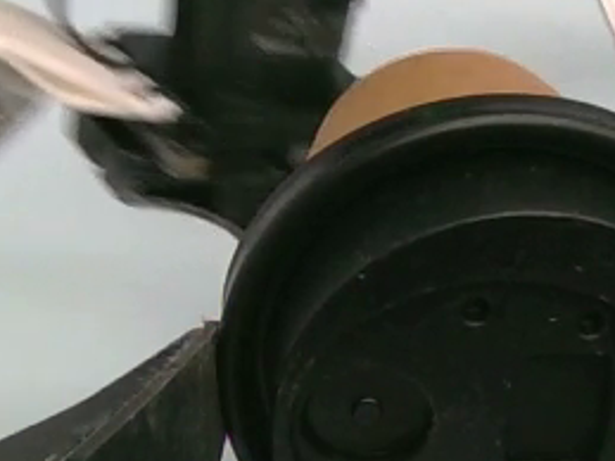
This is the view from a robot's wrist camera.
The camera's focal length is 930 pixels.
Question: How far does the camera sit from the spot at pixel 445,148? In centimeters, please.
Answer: It's about 14.1 cm away.

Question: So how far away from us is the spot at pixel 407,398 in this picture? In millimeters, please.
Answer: I'd say 140 mm.

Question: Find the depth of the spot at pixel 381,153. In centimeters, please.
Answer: I'd say 14.3 cm.

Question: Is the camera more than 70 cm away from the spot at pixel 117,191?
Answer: No.

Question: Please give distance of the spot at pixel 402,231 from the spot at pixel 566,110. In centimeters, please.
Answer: Looks like 3.2 cm.

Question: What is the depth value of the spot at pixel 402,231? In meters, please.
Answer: Estimated at 0.136 m.

